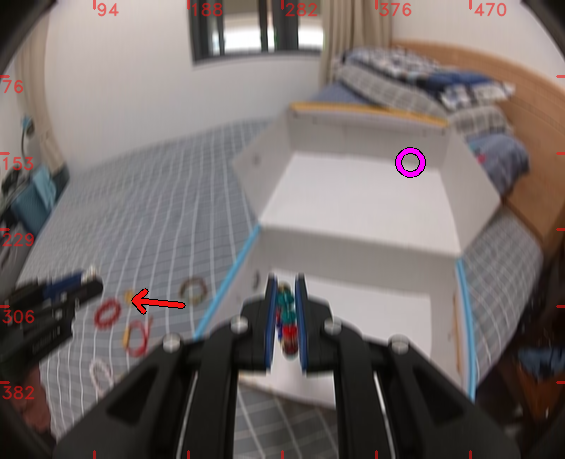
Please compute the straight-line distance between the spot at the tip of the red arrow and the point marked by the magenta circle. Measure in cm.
65.8 centimeters

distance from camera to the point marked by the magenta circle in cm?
40.2 centimeters

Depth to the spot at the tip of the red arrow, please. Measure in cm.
35.6 centimeters

